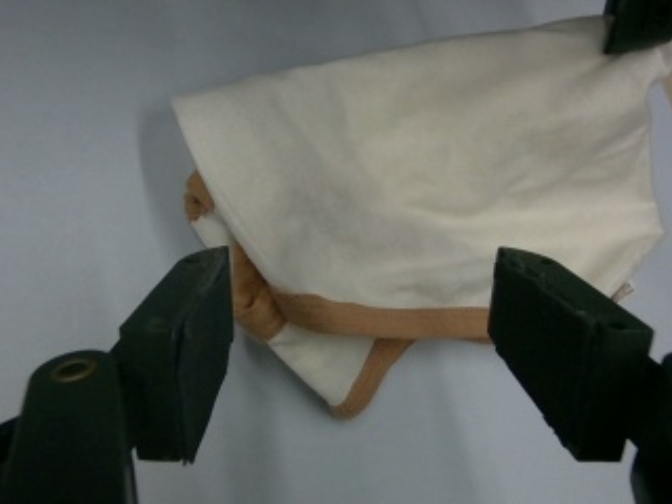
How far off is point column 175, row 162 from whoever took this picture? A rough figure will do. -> 16 centimetres.
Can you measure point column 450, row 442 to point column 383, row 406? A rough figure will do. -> 3 centimetres.
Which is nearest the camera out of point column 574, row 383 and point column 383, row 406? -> Point column 574, row 383.
